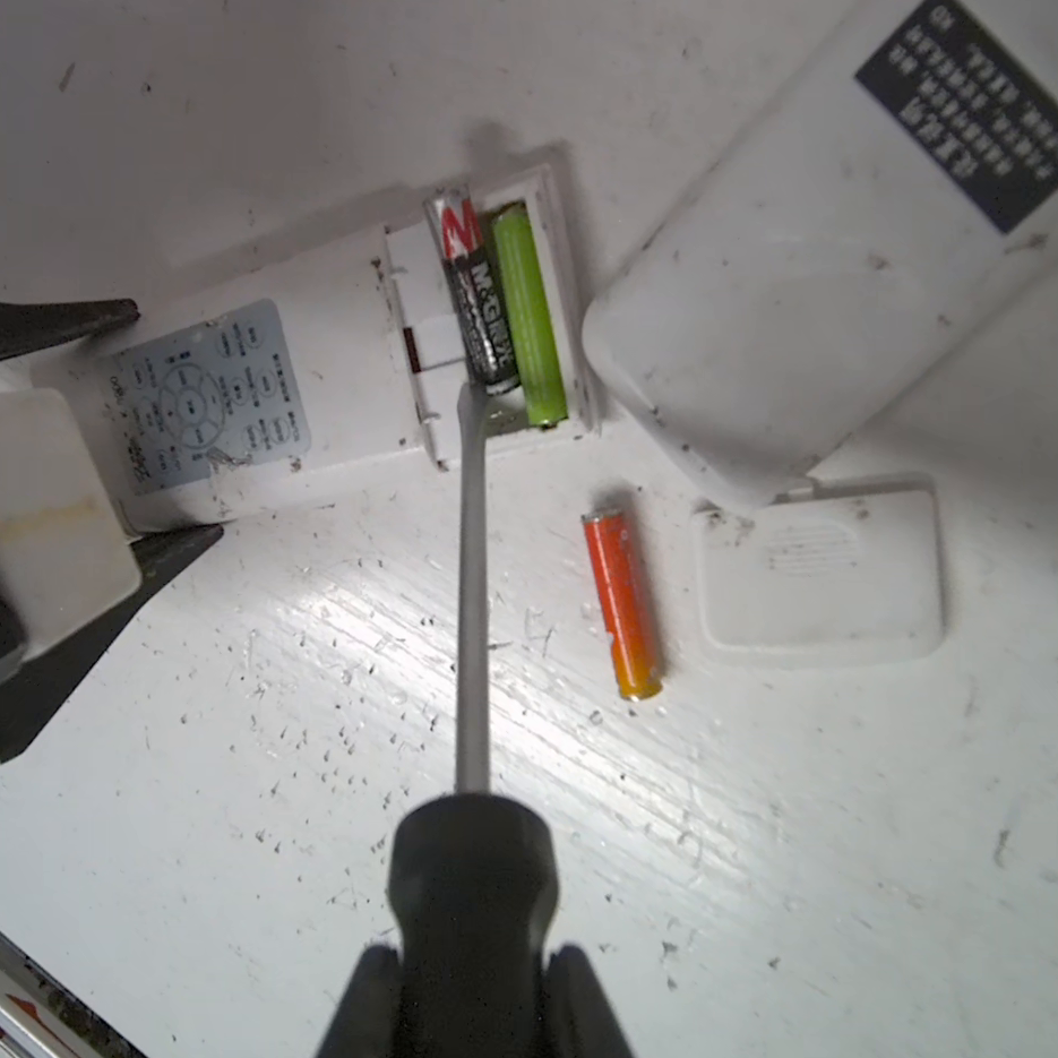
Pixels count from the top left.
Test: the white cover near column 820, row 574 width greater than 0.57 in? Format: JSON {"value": true}
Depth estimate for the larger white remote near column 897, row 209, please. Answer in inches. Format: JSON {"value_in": 5.3}
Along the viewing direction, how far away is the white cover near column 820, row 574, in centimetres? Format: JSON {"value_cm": 16.2}
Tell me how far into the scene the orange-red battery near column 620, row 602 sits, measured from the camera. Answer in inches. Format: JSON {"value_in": 6.9}
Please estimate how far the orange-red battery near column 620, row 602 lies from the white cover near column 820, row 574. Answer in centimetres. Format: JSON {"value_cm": 4.3}
